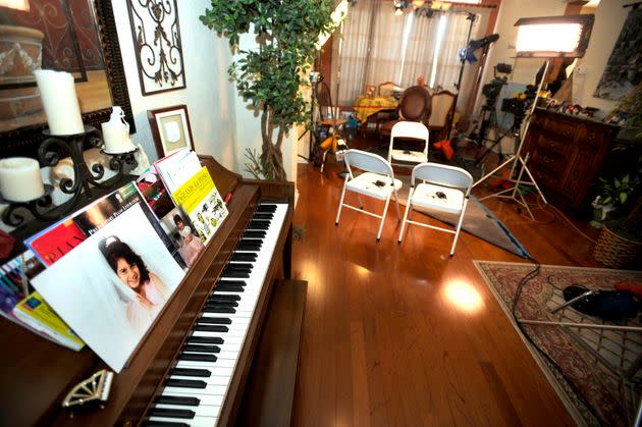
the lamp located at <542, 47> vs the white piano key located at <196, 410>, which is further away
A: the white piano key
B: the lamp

B: the lamp

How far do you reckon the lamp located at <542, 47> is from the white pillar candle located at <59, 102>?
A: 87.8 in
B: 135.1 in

B: 135.1 in

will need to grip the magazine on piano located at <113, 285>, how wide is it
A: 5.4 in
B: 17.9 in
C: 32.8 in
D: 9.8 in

D: 9.8 in

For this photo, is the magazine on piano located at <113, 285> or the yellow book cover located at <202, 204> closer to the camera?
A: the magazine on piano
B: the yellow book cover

A: the magazine on piano

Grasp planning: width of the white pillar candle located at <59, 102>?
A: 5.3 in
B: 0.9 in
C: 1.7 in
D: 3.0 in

D: 3.0 in

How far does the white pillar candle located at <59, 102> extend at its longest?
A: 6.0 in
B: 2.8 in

A: 6.0 in

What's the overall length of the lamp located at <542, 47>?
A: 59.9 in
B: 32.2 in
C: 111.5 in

A: 59.9 in

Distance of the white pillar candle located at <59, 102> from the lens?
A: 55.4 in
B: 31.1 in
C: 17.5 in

B: 31.1 in

